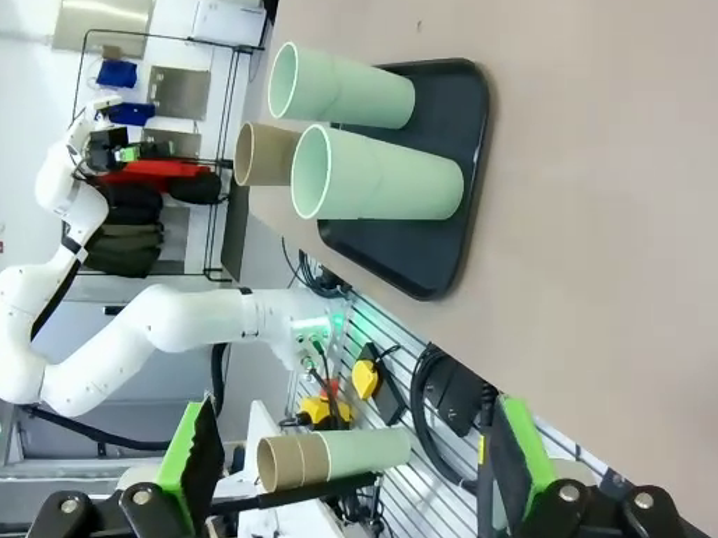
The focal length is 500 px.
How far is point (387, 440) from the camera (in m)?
0.805
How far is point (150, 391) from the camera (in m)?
4.134
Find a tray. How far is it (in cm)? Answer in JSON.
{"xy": [416, 257], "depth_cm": 57.4}
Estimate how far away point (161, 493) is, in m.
0.099
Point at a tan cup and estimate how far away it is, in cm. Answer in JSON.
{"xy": [264, 147], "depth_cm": 61.9}
